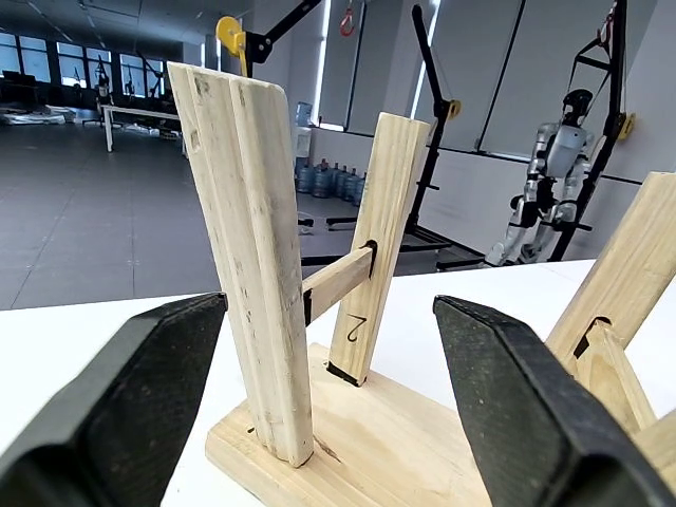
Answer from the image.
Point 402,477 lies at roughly 20.6 centimeters from the camera.
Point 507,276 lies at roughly 64.6 centimeters from the camera.
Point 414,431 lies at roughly 24.1 centimeters from the camera.
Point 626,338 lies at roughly 17.8 centimeters from the camera.
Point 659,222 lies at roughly 16.5 centimeters from the camera.
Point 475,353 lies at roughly 7.5 centimeters from the camera.
